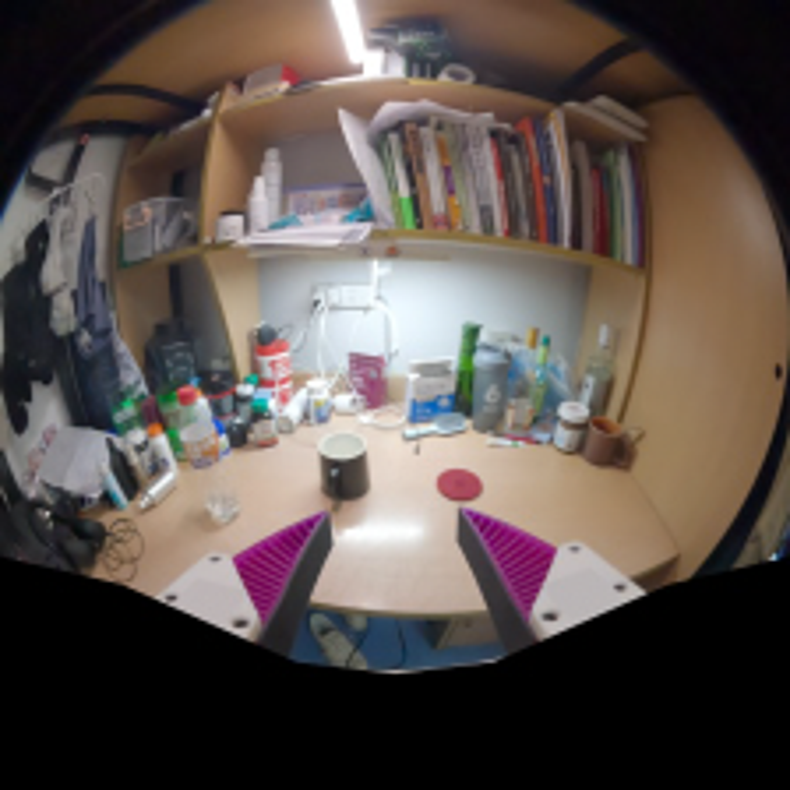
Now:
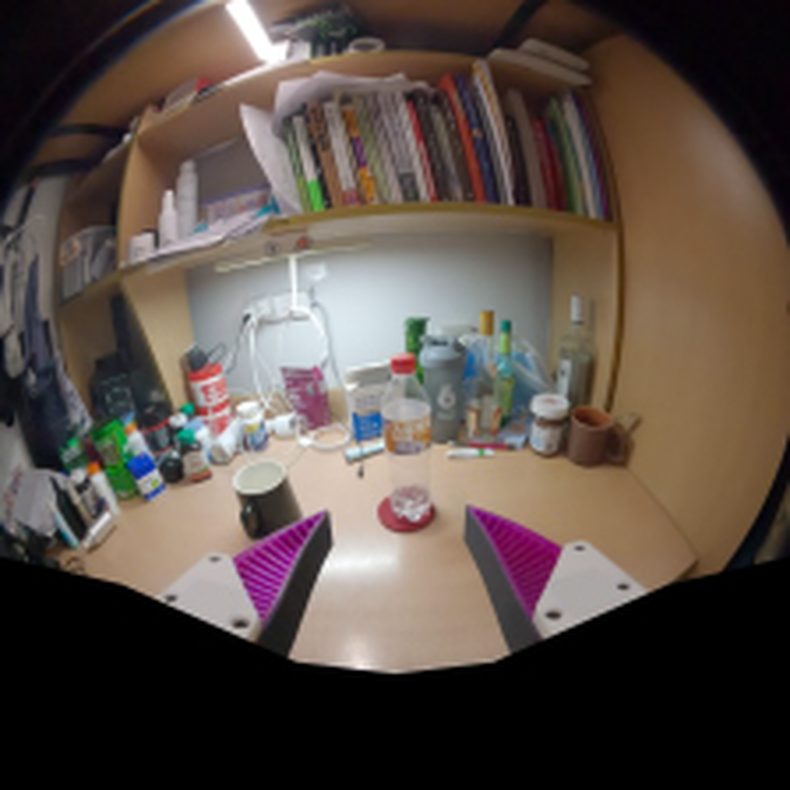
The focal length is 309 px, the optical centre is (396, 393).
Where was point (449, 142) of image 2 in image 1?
[523, 184]
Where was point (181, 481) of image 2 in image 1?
[245, 446]
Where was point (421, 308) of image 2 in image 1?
[475, 314]
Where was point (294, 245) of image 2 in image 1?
[384, 251]
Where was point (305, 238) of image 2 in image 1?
[393, 247]
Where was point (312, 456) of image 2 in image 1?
[371, 432]
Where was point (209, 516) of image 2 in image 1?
[280, 478]
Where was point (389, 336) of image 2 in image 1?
[446, 335]
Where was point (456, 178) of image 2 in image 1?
[525, 217]
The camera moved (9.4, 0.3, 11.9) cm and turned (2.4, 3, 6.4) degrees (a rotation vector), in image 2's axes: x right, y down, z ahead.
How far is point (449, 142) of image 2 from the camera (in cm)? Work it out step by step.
In image 1: (523, 184)
Lens distortion: too large to triangulate
Estimated depth ~ 40.1 cm
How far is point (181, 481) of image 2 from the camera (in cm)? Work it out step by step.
In image 1: (245, 446)
Lens distortion: too large to triangulate
Estimated depth ~ 54.5 cm
